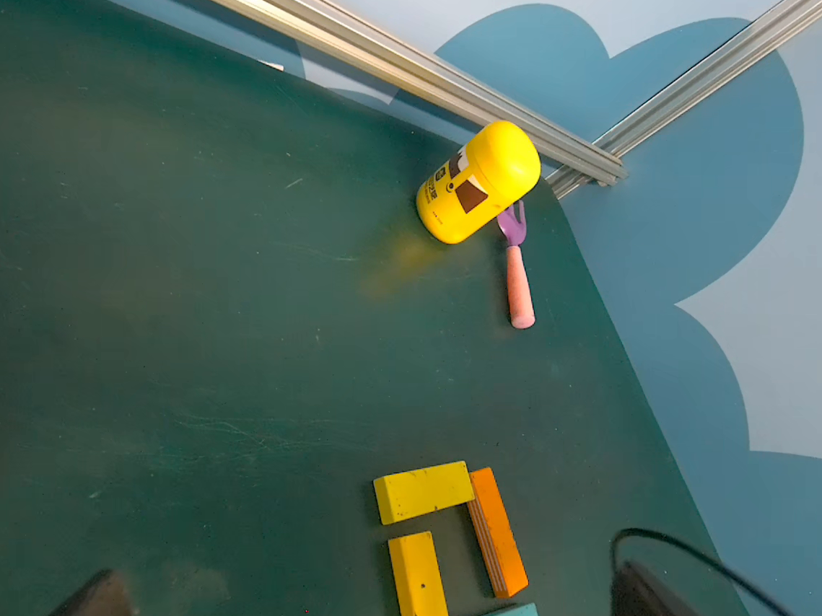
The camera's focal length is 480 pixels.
Query: If the end effector travels 30 centimeters straight along where it's pointed, does it stop short of the orange bar seen at (486, 509)? Answer yes or no.
Result: no
Query: Please say distance from gripper finger tip until the yellow can. Reply in plain English.
Result: The yellow can sits 38.8 centimeters from the gripper's fingertips.
Query: How far should you strafe to line up with the orange bar seen at (486, 509)? Reply in plain English.
Result: The lateral offset of the orange bar seen at (486, 509) from the gripper fingertips is 9.0 centimeters right.
